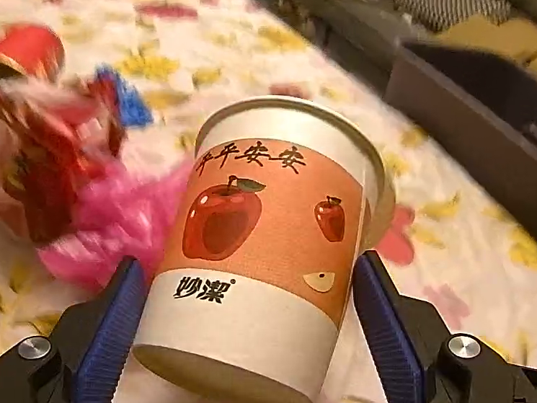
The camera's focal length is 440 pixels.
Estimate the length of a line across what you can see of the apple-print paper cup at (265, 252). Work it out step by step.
Actual size ≈ 4.9 cm
Edge pixels: (173, 222), (350, 280)
Size in the image = √((350 − 173)² + (280 − 222)²) = 186 px
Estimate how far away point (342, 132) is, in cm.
12.9
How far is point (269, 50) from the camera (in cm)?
46.2
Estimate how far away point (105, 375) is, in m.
0.078
